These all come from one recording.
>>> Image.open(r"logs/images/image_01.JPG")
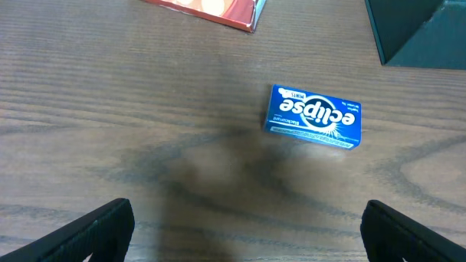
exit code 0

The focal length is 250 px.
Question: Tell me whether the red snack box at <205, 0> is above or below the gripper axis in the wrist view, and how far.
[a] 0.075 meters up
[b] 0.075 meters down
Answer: a

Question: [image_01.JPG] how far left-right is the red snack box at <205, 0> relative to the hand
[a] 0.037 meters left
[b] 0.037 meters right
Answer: a

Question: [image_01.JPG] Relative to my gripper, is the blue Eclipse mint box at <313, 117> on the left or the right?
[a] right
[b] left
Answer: a

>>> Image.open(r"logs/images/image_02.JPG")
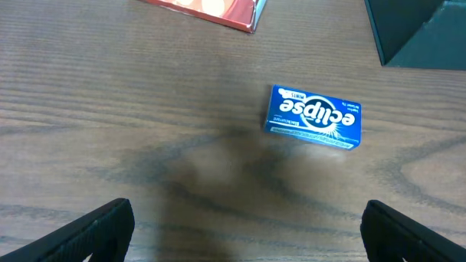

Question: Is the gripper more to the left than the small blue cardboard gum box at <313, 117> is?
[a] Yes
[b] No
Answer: a

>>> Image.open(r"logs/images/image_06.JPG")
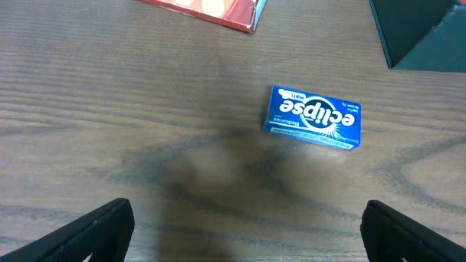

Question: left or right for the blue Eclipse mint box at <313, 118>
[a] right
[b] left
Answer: a

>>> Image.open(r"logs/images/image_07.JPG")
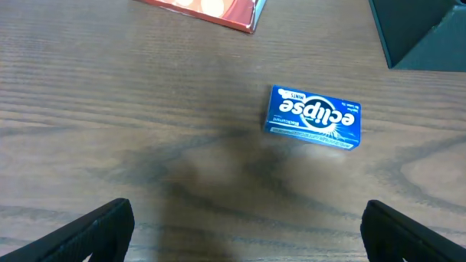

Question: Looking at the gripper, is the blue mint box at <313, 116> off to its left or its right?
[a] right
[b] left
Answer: a

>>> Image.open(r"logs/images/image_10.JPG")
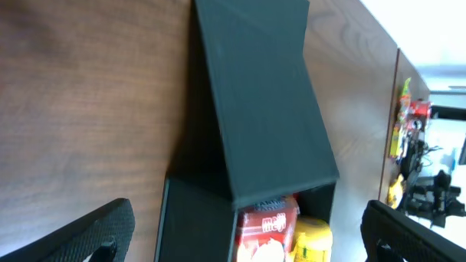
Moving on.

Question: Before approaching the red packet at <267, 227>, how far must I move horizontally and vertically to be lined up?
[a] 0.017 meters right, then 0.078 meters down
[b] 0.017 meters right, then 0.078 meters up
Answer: a

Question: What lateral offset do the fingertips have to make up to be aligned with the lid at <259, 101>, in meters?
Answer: 0.013 meters right

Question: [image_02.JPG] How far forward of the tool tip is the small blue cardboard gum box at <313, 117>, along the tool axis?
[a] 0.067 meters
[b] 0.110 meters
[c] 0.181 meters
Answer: b

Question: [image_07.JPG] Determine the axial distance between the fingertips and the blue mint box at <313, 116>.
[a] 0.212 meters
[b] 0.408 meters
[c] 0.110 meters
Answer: c

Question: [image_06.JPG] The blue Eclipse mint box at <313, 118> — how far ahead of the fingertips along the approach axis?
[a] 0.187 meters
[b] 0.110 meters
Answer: b

